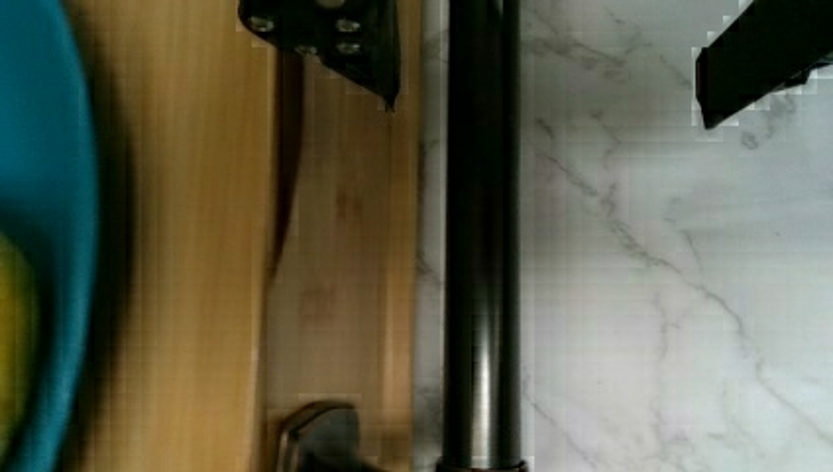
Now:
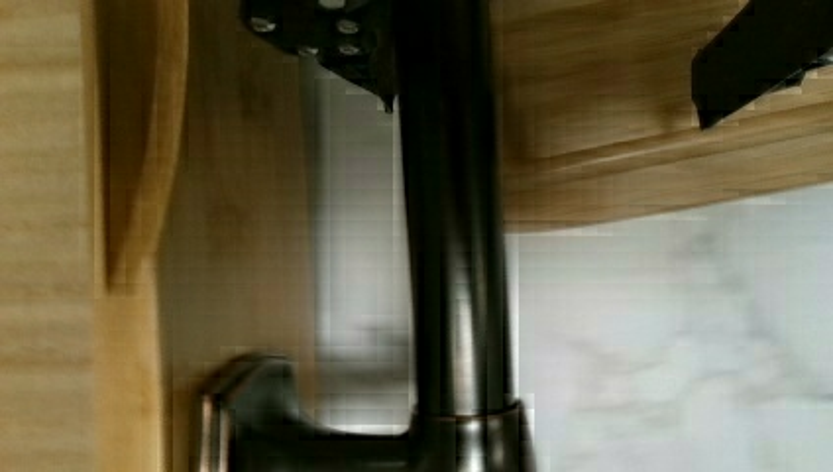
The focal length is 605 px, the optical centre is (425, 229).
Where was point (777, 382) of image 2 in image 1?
out of view
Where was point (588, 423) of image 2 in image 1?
out of view
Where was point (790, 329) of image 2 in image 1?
out of view
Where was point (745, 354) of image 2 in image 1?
out of view
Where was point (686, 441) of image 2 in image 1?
out of view
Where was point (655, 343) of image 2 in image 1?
out of view
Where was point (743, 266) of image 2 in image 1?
out of view
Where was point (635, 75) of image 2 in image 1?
out of view
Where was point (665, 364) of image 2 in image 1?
out of view
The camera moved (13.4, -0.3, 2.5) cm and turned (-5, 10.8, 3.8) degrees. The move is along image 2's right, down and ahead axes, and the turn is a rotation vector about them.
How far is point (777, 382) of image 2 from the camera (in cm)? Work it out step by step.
Match in image 1: out of view, so can't triangulate
Estimated depth ≈ 20.3 cm
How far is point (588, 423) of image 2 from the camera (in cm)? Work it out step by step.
Match in image 1: out of view, so can't triangulate
Estimated depth ≈ 20.9 cm
